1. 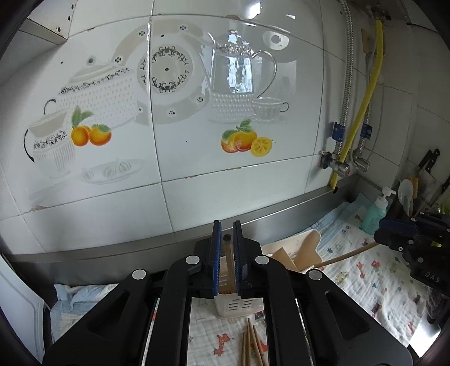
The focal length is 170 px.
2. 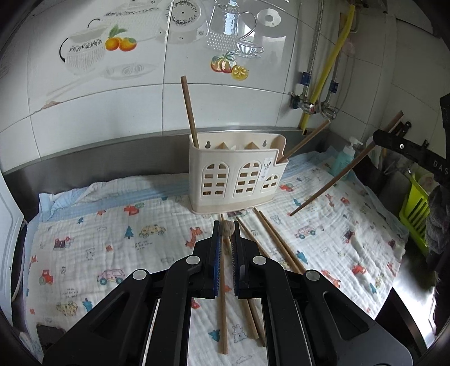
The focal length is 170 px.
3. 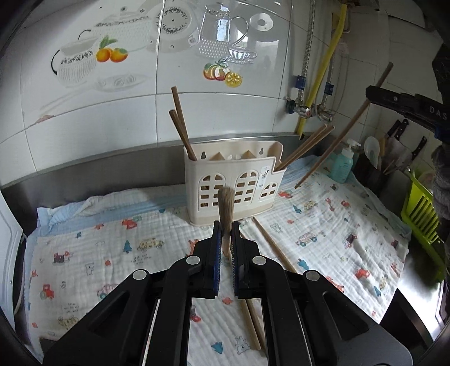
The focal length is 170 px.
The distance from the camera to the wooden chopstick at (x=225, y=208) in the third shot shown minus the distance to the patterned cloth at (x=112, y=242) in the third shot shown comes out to -12.0 centimeters.
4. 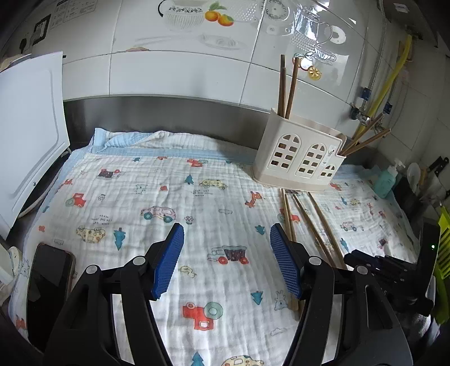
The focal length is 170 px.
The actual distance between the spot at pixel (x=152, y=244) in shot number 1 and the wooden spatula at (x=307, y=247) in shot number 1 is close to 28.2 centimeters.
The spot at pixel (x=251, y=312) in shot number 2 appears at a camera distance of 19.5 centimeters.
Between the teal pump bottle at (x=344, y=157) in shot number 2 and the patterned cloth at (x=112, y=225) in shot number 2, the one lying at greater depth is the teal pump bottle.
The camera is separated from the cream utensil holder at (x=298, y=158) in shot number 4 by 31.0 centimeters.
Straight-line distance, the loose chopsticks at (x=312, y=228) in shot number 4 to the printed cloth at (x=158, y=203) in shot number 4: 26.7 centimeters.
